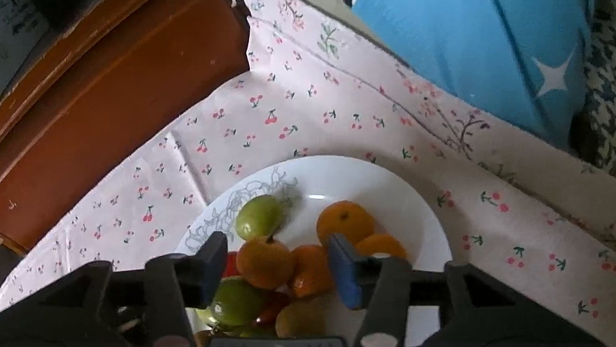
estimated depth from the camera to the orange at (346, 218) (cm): 20.3
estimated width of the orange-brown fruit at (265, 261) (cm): 3.1
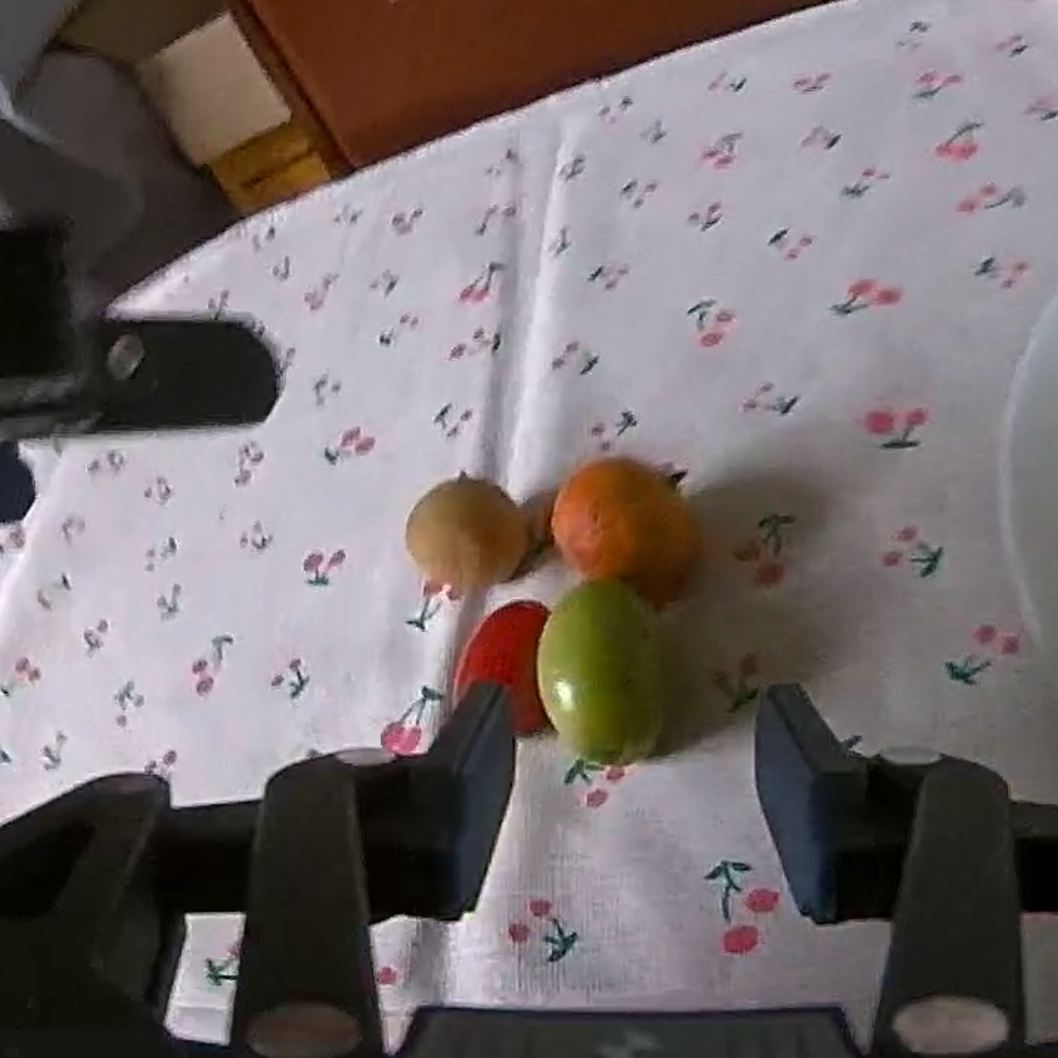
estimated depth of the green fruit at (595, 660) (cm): 20.5
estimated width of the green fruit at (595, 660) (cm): 2.4
